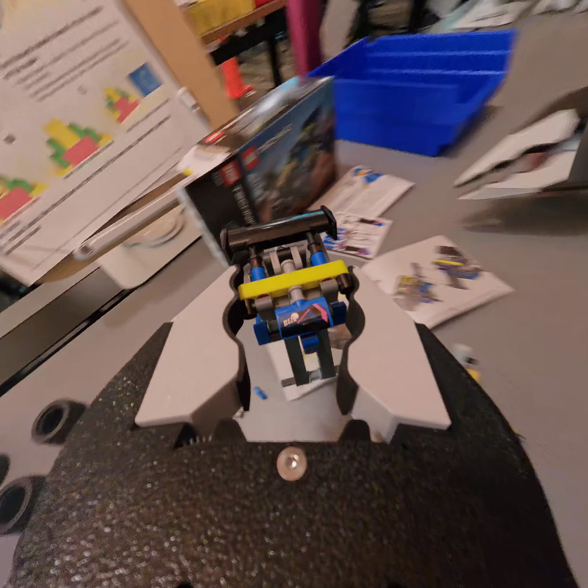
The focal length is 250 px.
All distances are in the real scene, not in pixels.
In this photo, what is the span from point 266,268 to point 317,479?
104mm

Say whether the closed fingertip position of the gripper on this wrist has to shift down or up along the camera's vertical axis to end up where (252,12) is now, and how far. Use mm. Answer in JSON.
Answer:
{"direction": "up", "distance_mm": 1579}

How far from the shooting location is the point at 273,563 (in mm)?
38

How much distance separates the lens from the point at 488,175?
0.360 m

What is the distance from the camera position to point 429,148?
0.414m

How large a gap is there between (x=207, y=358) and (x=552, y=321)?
12.80 inches

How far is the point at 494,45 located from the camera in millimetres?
419

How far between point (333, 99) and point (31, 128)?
349 millimetres

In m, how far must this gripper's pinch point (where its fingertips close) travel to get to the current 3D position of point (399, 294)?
0.171

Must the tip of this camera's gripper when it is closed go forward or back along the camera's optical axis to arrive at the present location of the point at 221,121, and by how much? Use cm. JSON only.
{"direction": "forward", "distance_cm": 19.2}

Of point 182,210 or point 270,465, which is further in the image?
point 182,210

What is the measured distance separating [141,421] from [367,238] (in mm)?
337

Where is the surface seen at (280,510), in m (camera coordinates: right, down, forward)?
(-0.002, 0.038, 0.044)

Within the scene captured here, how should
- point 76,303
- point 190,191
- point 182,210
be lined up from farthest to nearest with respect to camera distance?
point 182,210 → point 76,303 → point 190,191

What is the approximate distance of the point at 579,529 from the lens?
16.6 cm

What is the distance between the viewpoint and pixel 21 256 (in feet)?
0.859

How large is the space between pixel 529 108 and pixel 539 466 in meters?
0.588

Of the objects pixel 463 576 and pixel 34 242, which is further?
pixel 34 242

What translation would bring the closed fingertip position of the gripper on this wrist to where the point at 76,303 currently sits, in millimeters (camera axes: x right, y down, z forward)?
(-344, 30, 238)

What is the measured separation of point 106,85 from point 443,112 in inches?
17.22

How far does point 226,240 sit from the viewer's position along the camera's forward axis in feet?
0.464

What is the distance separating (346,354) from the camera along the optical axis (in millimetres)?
79

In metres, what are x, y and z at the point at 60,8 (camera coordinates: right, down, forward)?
(-0.233, -0.285, 0.246)

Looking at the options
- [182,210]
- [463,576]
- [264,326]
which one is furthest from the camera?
[182,210]

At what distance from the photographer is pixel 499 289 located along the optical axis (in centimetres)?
26.8

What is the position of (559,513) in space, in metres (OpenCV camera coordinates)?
(0.185, 0.153, 0.172)

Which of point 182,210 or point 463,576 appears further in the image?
point 182,210
